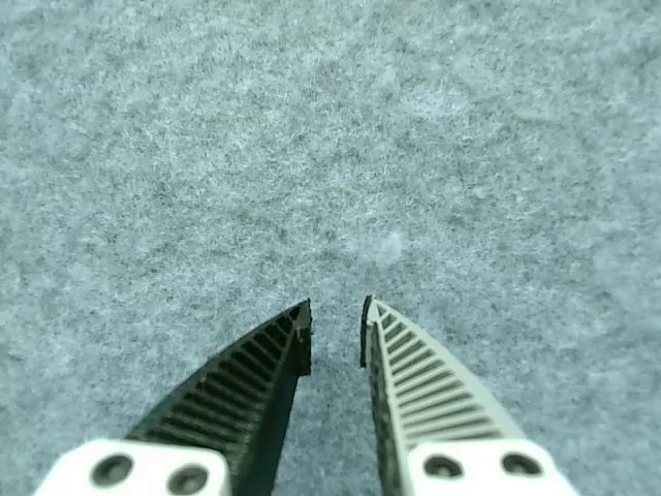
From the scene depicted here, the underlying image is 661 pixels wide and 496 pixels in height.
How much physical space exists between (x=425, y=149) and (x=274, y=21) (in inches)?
2.49

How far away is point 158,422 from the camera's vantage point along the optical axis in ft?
0.271

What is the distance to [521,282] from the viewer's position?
0.132 meters

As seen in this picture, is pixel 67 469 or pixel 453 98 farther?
pixel 453 98

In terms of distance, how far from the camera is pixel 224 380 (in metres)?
0.095

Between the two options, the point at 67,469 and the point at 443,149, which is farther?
the point at 443,149

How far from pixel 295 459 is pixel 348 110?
10.4 centimetres

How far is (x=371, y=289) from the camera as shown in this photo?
0.446ft

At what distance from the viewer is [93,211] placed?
0.150 m

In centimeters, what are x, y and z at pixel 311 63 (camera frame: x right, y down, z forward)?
(-0.6, -5.7, 14.5)

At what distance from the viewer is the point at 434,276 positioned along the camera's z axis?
0.134 meters

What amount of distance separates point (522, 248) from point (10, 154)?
0.164 metres

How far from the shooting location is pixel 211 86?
14.9 centimetres

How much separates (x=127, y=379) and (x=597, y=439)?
13.6cm

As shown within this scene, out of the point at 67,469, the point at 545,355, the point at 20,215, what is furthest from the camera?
the point at 20,215

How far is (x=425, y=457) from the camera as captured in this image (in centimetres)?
7.6

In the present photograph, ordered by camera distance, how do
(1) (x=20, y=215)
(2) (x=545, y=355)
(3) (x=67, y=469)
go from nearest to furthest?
1. (3) (x=67, y=469)
2. (2) (x=545, y=355)
3. (1) (x=20, y=215)

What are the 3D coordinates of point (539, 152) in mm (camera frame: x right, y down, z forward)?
(60, -27, 135)

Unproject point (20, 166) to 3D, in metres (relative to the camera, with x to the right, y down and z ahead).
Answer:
(-0.102, -0.026, 0.153)

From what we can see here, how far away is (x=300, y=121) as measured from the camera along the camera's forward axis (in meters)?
0.144

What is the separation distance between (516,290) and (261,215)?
0.255 feet

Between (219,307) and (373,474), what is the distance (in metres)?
0.065
